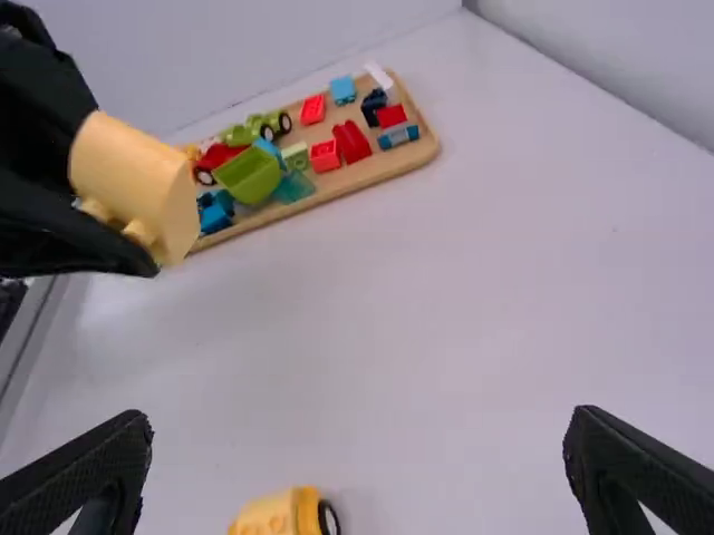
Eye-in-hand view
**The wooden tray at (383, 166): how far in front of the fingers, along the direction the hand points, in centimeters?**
around 42.4 centimeters

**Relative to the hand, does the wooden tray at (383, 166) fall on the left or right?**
right

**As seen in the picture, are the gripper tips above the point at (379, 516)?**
yes

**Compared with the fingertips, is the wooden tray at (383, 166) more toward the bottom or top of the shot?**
top

